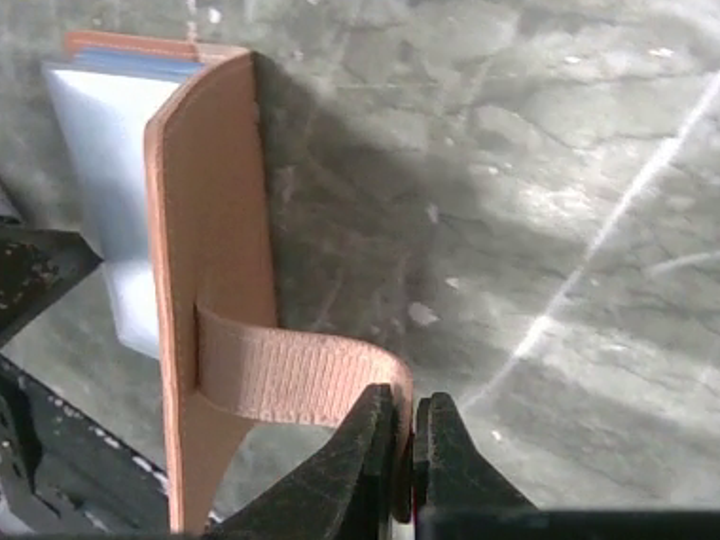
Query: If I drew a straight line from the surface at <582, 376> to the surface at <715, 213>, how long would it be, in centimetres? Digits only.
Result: 5.1
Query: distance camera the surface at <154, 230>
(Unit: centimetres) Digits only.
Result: 15.7
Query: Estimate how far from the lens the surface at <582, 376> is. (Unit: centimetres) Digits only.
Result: 16.9
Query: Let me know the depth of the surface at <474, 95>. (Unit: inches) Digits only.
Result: 6.4
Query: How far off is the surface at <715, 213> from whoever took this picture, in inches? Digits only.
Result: 5.4
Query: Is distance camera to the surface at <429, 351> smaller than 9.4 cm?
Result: No
